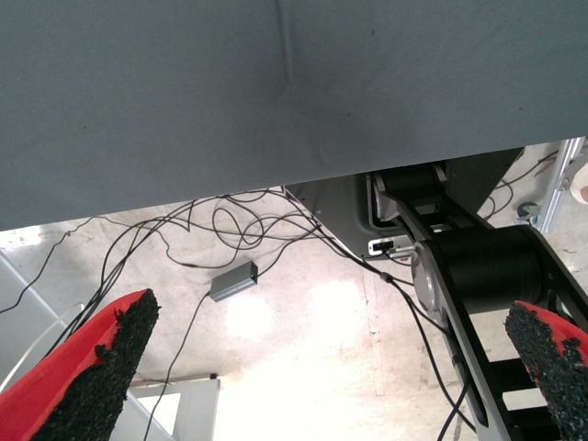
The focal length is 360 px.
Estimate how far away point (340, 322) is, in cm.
150.3
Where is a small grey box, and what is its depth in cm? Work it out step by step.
Location: (242, 277)
Endpoints: (211, 292), (257, 270)
Apparent size = sqrt((257 - 211)**2 + (292 - 270)**2) = 51 px
Actual size ~ 19.4 cm
Distance = focal length * actual size / apparent size = 360 * 19.4 / 51 = 136.9 cm
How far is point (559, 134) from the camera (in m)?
0.225
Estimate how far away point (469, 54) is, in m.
0.193
